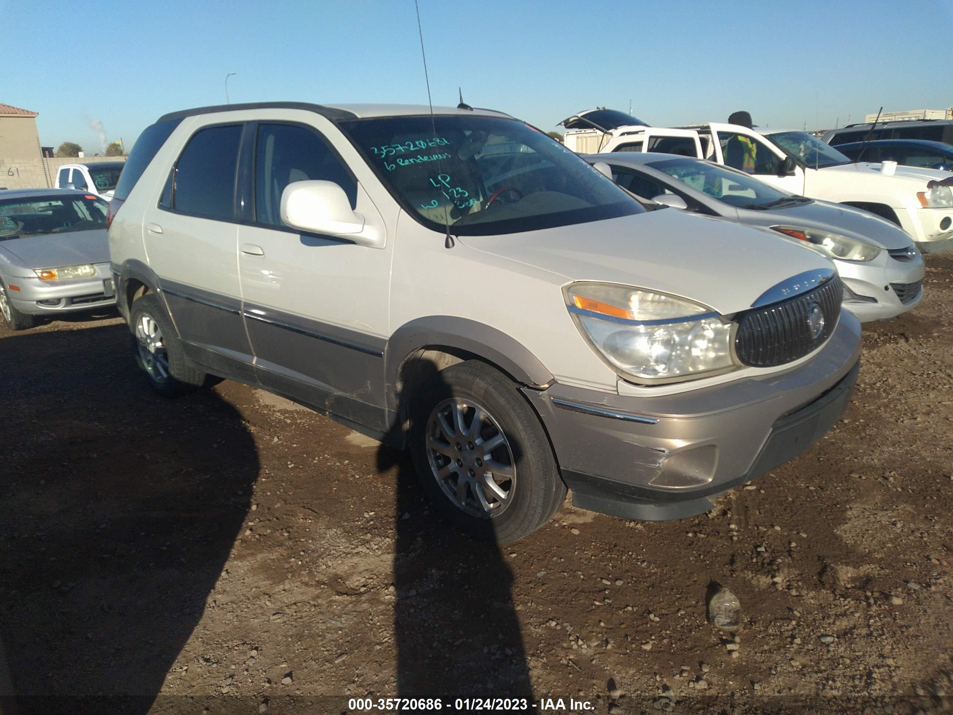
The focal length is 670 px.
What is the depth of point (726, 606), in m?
2.64
